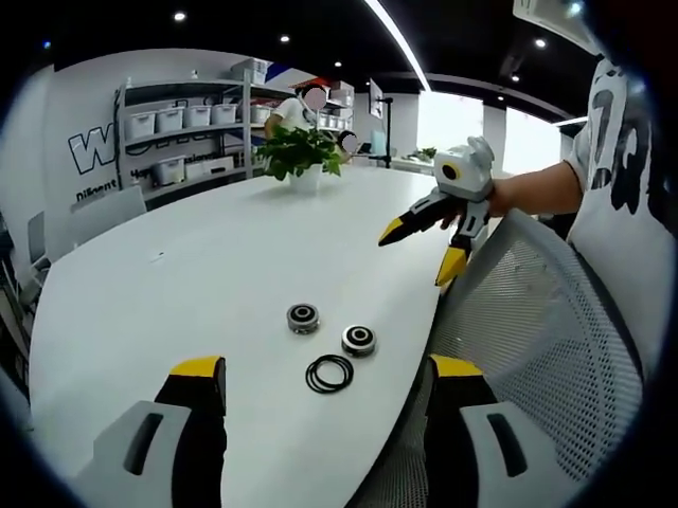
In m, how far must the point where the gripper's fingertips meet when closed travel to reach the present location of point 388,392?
0.134

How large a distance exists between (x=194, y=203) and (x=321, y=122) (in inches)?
126.32

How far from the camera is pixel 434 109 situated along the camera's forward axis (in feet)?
13.687

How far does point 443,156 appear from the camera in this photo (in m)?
0.243

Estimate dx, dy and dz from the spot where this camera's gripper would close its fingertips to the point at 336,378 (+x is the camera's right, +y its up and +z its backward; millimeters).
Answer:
(-1, -74, -106)

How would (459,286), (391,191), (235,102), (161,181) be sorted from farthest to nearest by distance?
1. (235,102)
2. (161,181)
3. (391,191)
4. (459,286)

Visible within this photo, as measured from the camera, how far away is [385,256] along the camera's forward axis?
1.499 ft

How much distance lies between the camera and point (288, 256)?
449mm

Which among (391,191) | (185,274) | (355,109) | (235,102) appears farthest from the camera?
(355,109)

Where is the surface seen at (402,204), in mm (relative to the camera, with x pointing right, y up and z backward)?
(255, 199, -808)

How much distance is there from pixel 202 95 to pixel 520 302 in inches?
127.18

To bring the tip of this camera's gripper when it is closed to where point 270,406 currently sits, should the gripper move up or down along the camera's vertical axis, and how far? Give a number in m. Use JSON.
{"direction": "down", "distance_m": 0.093}

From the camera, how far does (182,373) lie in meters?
0.075

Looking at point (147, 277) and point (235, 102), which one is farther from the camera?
point (235, 102)

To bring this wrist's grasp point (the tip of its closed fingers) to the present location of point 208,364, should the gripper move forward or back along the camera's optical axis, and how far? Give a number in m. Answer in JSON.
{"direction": "back", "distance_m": 0.029}

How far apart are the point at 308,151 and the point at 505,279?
795mm

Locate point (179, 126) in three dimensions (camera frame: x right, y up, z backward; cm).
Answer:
(-146.1, 123.7, -147.1)

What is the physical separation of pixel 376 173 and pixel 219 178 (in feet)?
6.979

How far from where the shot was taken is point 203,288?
0.344 m

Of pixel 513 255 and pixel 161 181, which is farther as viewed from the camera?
pixel 161 181

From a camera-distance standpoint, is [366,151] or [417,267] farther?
[366,151]

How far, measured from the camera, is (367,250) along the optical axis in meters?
0.481

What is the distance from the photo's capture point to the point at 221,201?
845 millimetres

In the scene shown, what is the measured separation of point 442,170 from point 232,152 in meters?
3.044

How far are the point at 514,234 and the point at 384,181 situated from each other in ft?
3.612

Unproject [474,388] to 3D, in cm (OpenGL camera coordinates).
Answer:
(5.6, -5.3, -6.6)

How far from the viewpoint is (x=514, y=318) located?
17.9 centimetres
